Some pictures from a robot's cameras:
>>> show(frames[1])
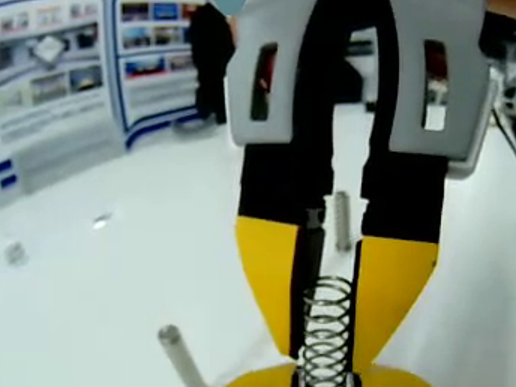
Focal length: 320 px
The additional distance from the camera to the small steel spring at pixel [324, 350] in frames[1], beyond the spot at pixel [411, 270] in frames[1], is two centimetres.
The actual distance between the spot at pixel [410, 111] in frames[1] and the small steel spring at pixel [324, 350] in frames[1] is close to eight centimetres.
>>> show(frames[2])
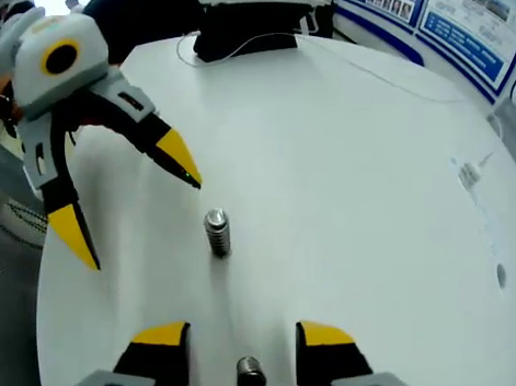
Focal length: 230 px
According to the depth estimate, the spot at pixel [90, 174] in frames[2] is twenty-two centimetres from the camera.
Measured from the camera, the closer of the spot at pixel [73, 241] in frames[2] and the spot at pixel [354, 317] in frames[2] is the spot at pixel [73, 241] in frames[2].
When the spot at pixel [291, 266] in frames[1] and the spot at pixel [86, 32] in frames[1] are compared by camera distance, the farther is the spot at pixel [86, 32] in frames[1].
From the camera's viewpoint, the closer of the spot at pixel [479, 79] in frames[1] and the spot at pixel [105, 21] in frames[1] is the spot at pixel [479, 79] in frames[1].
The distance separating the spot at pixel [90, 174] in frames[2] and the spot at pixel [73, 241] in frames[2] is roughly fourteen centimetres.
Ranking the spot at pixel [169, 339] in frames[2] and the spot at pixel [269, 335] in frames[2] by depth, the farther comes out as the spot at pixel [269, 335] in frames[2].
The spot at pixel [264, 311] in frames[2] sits sixteen centimetres from the camera.
